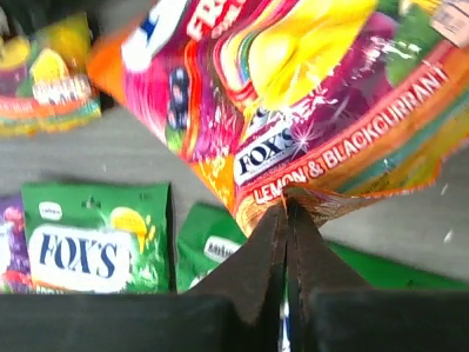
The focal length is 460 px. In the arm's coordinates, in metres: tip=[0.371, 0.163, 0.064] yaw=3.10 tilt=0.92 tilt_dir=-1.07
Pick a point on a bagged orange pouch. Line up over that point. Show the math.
Bagged orange pouch: at (353, 21)
Where the gripper would land: (352, 195)
Gap right in the image ≈ 0.018 m
Gap up in the image ≈ 0.061 m
Image right, in the arm's axes = (cos(yaw), sin(yaw)) = (cos(3.10), sin(3.10)) = (-0.999, 0.042)
Image up, in the arm's axes = (-sin(yaw), cos(yaw)) = (-0.042, -0.999)
Move = gap right × image right + gap up × image up = 0.018 × (-0.999, 0.042) + 0.061 × (-0.042, -0.999) = (-0.021, -0.060) m
New position = tip + move = (0.371, 0.163) + (-0.021, -0.060) = (0.350, 0.103) m
Distance to move = √((-0.021)² + (-0.060)²) = 0.064 m
Lined up to begin with (within 0.02 m)? 0.064 ≥ 0.02, so no
